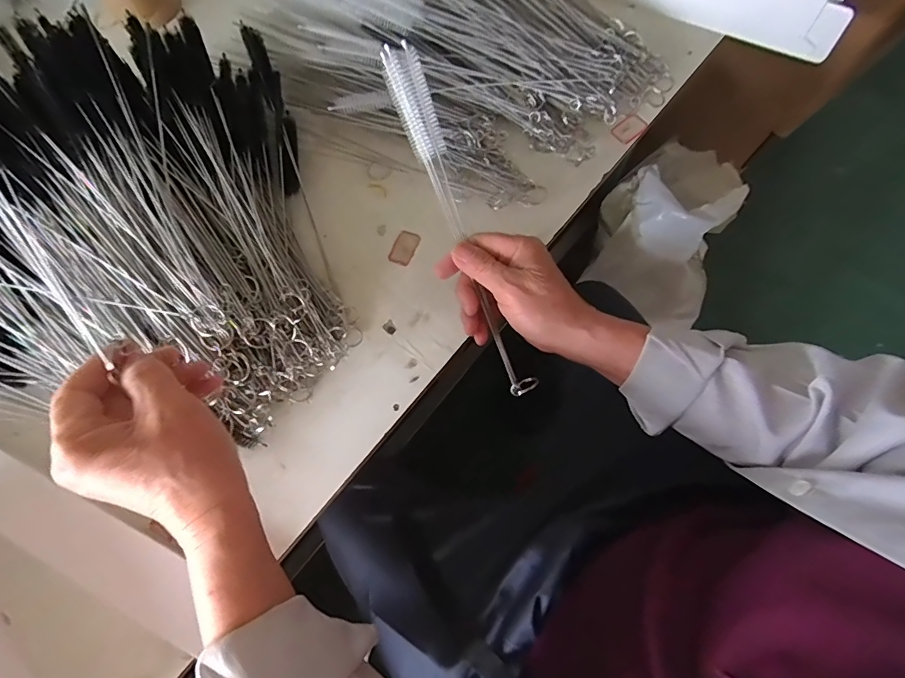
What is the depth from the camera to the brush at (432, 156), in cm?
37.8
